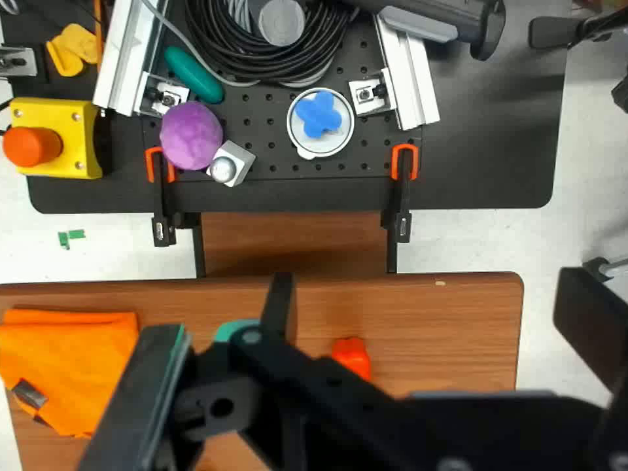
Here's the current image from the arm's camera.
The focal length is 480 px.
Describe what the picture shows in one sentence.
A view from above shows a black table holding a coiled cable, a purple ball, a yellow box with an orange button and other items, next to a wooden table with an orange cloth on it, with black gripper parts in the foreground.

Which is closer to the camera if you compare the black bench seen at (486, 143) and the spot at (443, 445)?
The spot at (443, 445).

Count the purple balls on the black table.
There is one purple ball.

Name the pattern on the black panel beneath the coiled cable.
A grid of small round holes

